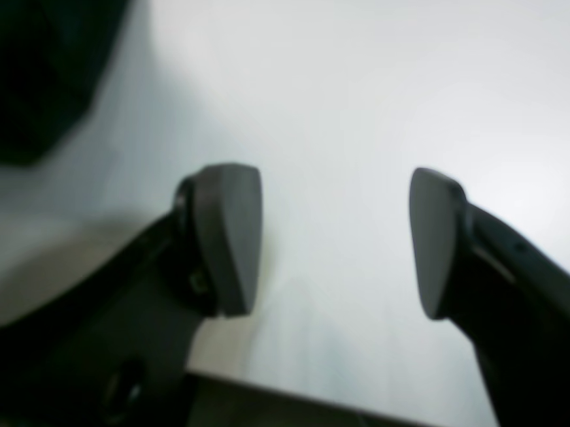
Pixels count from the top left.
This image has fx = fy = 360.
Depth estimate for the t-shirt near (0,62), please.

around 16.4 cm

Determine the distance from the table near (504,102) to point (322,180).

around 10.7 cm

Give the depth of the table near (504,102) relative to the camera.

around 17.5 cm

